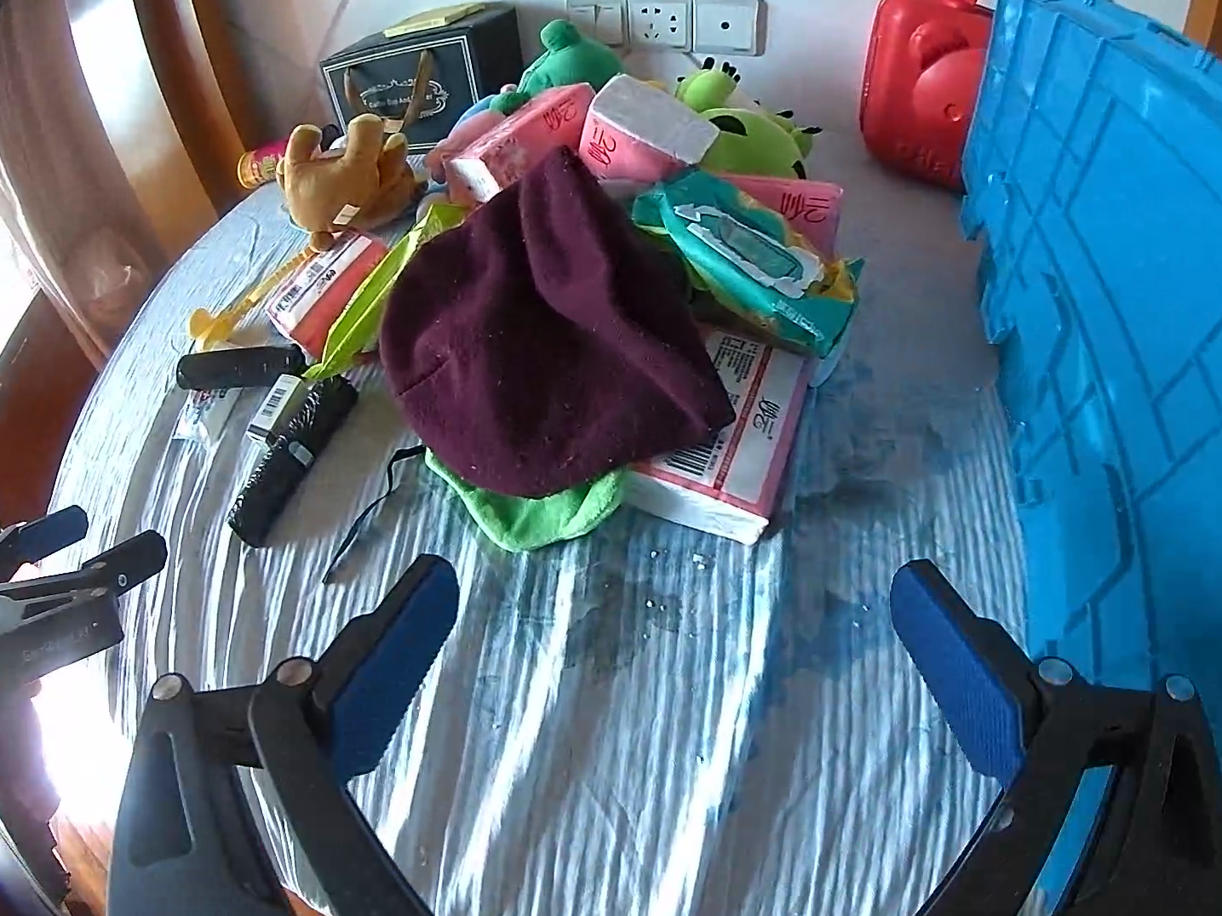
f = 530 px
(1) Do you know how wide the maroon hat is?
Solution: 0.178 m
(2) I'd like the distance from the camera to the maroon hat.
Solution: 0.286 m
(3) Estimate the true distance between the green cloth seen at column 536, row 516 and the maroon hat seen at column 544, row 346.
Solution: 0.101 m
